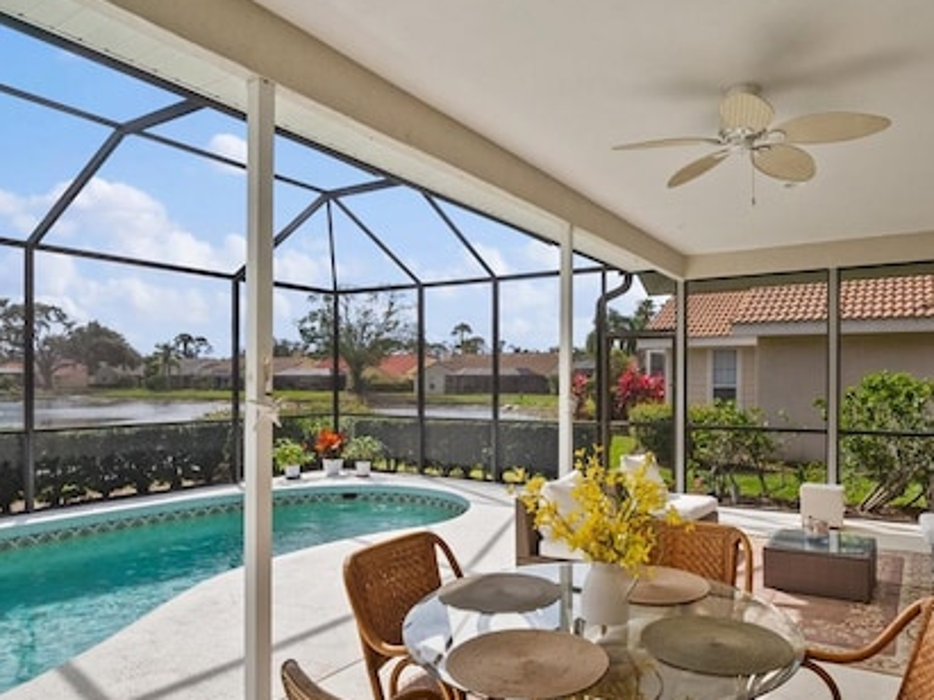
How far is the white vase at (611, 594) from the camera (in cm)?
199.8
